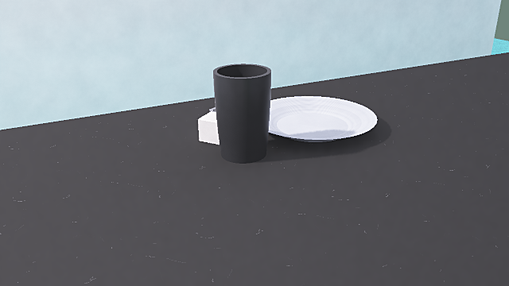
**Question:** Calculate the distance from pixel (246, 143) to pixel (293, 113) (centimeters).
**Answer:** 18

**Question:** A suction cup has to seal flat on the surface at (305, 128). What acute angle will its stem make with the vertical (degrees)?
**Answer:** 0

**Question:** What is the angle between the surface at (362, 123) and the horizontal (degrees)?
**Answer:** 21

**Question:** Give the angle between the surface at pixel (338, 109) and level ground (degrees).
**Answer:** 22

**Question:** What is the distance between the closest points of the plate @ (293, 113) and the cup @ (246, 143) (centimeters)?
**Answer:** 1

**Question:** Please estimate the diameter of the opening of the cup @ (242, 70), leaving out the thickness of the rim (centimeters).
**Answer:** 6

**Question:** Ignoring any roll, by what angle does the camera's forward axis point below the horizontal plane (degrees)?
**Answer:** 23

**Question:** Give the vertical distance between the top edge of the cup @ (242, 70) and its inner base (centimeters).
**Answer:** 10

